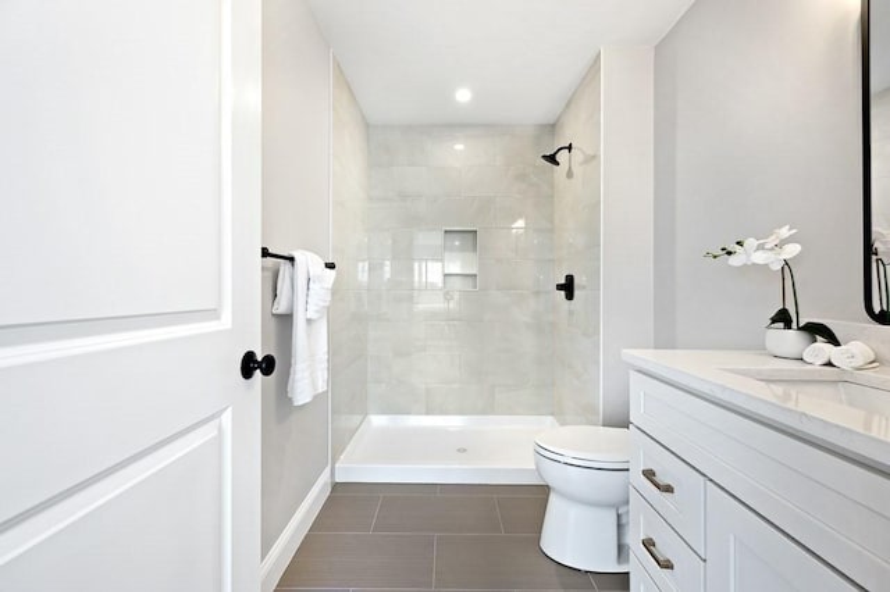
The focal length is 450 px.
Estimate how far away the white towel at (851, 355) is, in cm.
113.8
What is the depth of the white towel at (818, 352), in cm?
121.5
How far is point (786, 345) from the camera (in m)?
1.33
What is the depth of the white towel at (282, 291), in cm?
168.6
